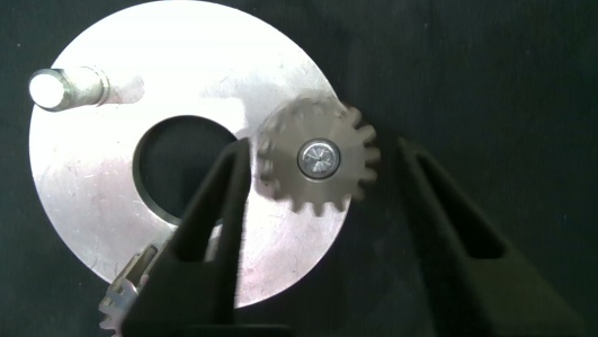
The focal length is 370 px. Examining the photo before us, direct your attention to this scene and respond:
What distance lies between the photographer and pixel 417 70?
0.483ft

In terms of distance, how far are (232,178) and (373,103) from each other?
0.244 ft

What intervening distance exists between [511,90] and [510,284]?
0.11 meters

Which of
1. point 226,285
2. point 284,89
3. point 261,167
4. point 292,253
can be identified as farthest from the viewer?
point 292,253

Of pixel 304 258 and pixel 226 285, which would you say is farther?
pixel 304 258

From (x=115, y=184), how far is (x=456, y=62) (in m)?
0.15

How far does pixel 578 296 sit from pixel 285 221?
0.488 feet

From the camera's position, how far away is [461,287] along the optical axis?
0.07 meters

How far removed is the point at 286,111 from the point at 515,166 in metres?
0.11

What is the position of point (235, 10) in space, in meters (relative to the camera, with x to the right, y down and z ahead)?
(-0.024, -0.059, 0.135)

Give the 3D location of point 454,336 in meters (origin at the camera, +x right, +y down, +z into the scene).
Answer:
(0.032, 0.035, 0.077)

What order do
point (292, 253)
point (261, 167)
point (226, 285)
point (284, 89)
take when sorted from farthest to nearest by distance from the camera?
point (292, 253) > point (284, 89) > point (261, 167) > point (226, 285)

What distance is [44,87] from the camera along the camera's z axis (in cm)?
11.6

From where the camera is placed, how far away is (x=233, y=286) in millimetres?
81

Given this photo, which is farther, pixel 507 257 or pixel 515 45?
pixel 515 45

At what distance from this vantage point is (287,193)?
0.12 meters

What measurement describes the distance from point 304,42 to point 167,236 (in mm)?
102

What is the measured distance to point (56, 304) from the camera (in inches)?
6.99

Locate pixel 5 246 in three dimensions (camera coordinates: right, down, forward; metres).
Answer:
(-0.139, 0.037, 0.167)

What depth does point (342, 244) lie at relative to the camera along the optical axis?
0.561 feet

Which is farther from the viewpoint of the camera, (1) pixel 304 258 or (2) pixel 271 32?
(1) pixel 304 258

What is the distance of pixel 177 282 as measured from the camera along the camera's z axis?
0.07 meters

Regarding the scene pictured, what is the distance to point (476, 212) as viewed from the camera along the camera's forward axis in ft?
0.29
